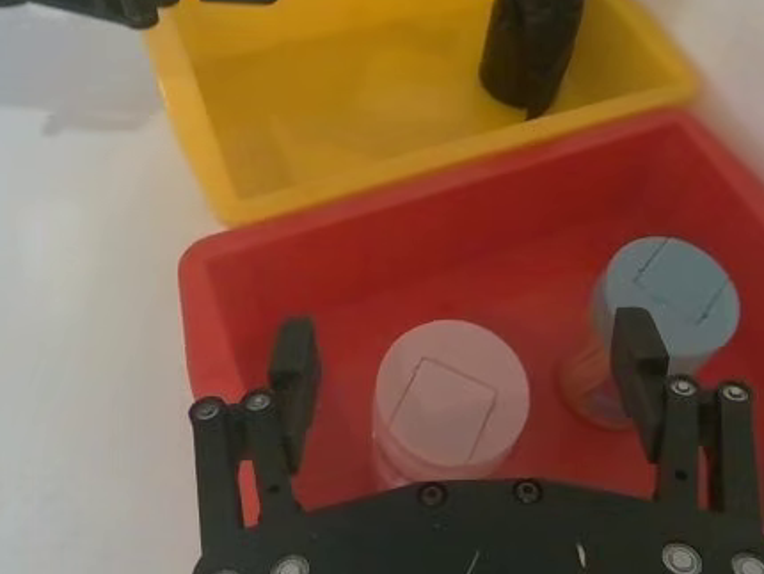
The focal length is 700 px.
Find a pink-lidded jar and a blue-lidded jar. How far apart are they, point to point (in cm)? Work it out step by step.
Pink-lidded jar: at (450, 400), depth: about 21.7 cm
Blue-lidded jar: at (663, 299), depth: about 24.6 cm
Gap across the image: about 8.1 cm
Depth gap = 24.6 - 21.7 = 2.9 cm
Total distance = sqrt(gap across the image^2 + depth gap^2) = sqrt(8.1^2 + 2.9^2) = 8.6 cm
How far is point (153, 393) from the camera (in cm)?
29.1
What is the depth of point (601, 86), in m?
0.391
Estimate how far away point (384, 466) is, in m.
0.236
